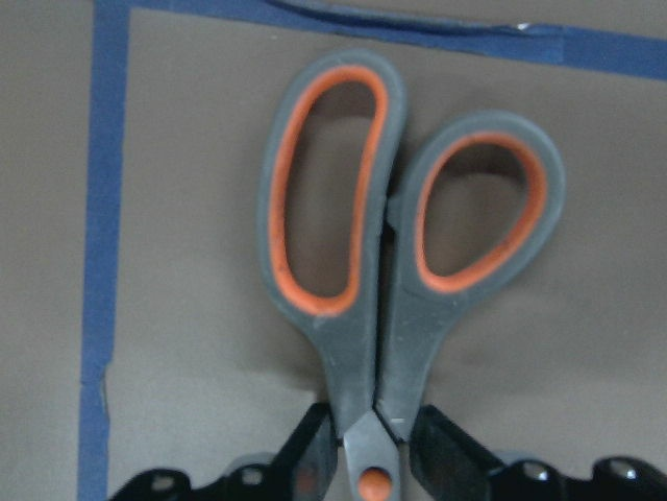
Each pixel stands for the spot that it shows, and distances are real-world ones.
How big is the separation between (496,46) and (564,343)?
87 mm

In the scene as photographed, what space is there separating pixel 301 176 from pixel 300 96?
0.021 metres

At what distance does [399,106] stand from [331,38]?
0.087 feet

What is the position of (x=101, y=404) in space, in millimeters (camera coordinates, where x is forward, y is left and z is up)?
(152, 73, -48)

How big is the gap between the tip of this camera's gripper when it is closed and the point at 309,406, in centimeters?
2.5

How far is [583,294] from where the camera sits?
0.140 meters

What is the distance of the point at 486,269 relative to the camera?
12.9 cm

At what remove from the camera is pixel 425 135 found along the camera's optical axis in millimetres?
131

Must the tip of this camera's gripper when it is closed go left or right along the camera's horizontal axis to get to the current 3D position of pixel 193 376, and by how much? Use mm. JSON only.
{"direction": "left", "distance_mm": 56}

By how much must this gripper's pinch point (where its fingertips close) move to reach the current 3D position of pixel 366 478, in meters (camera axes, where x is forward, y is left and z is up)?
(-0.021, 0.003, -0.007)

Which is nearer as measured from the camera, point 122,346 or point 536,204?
point 536,204

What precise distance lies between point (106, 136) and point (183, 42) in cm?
3.4

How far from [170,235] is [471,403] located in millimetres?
103

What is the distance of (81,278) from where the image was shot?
14.3 cm

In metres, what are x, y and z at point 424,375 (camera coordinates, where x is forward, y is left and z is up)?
(0.136, -0.025, -0.035)

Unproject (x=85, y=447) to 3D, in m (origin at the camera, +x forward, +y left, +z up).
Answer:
(0.155, 0.080, -0.063)

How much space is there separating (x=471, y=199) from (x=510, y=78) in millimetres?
33

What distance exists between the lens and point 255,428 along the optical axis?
152mm

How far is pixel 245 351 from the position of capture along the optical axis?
14.7 centimetres

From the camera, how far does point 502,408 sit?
0.148m

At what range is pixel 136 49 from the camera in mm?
129

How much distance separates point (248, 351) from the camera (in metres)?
0.147

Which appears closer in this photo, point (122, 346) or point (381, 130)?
point (381, 130)
